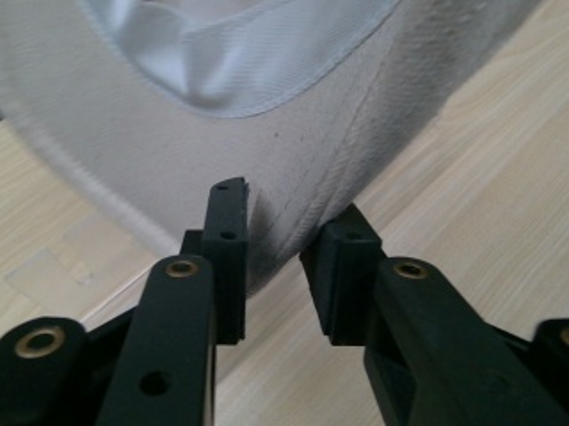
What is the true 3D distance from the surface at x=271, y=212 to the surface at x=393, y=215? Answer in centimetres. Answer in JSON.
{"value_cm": 16.7}
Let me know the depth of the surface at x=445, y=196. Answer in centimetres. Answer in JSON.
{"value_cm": 26.8}
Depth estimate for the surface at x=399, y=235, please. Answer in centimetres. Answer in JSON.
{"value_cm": 25.4}
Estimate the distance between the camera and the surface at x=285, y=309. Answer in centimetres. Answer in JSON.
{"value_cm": 23.1}
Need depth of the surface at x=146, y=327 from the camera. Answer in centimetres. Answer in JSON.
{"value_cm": 5.9}
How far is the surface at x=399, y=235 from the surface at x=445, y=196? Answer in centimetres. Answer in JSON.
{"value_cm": 4.5}
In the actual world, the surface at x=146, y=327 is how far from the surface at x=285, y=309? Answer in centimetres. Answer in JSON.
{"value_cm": 17.8}
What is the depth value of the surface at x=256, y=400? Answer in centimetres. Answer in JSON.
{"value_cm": 20.3}
